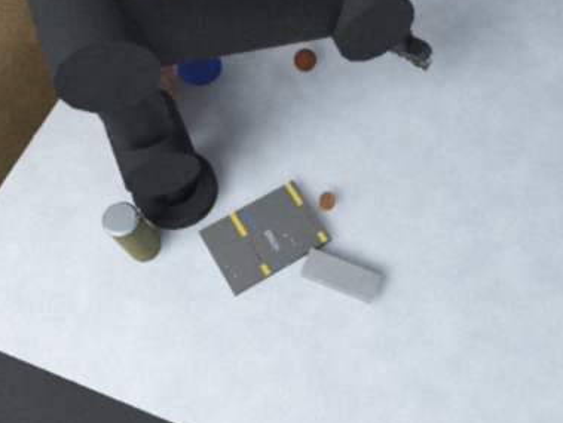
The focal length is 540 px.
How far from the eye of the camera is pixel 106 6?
0.55 m

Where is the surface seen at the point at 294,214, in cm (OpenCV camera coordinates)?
(2.3, 0.5, 91.7)

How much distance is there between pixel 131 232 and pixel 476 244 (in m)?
0.55

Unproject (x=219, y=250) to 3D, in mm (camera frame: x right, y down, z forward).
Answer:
(-101, 63, 899)

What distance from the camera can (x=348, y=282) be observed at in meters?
0.85

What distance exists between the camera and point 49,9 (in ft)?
1.82

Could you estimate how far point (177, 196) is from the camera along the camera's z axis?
0.89 m

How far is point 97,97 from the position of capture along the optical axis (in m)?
0.59

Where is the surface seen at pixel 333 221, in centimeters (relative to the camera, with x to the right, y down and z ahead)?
(8.9, 1.8, 92.3)

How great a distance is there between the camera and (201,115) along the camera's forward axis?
3.342 ft

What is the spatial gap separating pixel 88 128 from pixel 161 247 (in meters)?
0.28

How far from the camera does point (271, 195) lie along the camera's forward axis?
93.3 cm

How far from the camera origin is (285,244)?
0.90 m

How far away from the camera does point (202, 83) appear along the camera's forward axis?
1.03 meters
